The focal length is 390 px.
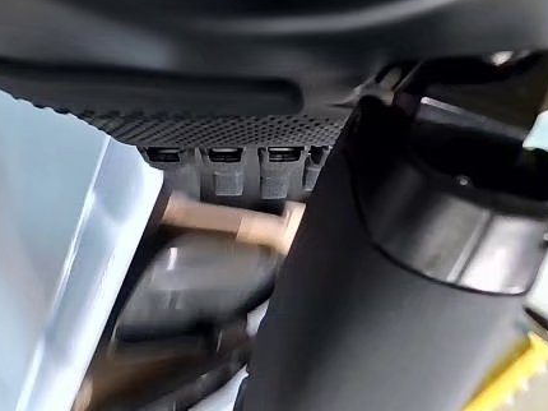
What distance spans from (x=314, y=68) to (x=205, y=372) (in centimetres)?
40.5

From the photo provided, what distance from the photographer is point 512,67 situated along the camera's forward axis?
0.177ft

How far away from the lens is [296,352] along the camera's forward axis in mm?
68

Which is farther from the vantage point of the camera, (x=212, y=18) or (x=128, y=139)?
(x=128, y=139)

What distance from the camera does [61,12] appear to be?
0.044 m

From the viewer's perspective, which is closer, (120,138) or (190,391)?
(120,138)

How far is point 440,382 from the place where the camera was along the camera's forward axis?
6.2 centimetres

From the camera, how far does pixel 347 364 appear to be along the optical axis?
0.208ft

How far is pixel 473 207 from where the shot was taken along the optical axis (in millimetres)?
51

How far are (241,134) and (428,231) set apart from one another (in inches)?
1.78

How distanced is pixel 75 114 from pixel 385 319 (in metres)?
0.060

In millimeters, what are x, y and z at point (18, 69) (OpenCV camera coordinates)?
(-36, -19, 53)

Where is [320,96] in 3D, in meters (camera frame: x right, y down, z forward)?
(0.007, -0.016, 0.058)

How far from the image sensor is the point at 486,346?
6.0 centimetres

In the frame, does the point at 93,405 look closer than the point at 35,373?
No

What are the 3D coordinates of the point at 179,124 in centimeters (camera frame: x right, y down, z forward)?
(-1.9, -1.6, 7.5)

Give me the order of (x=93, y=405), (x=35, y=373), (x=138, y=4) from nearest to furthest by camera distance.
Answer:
1. (x=138, y=4)
2. (x=35, y=373)
3. (x=93, y=405)

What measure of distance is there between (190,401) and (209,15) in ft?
1.351

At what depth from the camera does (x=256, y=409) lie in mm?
77

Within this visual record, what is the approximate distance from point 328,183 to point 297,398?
0.129 ft

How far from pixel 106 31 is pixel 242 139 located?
0.043m

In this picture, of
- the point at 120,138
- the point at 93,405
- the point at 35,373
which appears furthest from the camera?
the point at 93,405

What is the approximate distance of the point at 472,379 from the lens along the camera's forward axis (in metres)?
0.063
